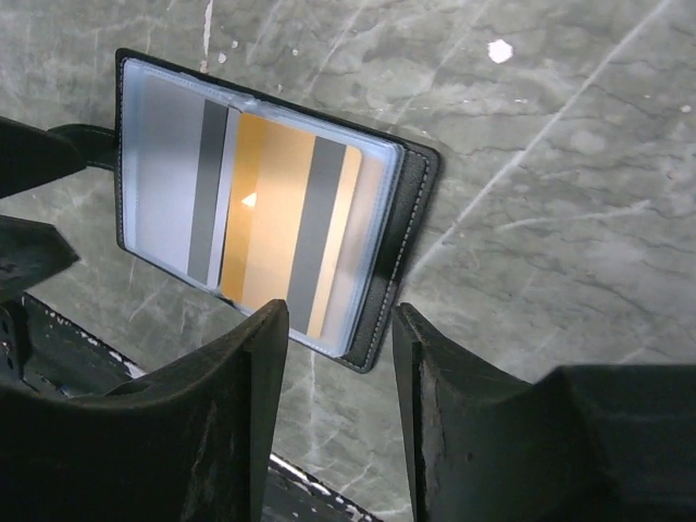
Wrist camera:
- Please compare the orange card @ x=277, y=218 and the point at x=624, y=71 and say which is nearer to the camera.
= point at x=624, y=71
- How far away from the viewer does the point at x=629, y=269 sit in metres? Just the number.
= 0.139
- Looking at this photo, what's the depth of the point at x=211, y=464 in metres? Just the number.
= 0.079
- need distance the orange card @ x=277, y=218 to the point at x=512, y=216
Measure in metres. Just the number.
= 0.091
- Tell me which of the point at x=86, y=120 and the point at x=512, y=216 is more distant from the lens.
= point at x=86, y=120
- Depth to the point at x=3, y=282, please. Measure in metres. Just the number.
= 0.112
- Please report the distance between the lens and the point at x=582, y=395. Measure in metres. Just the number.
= 0.036
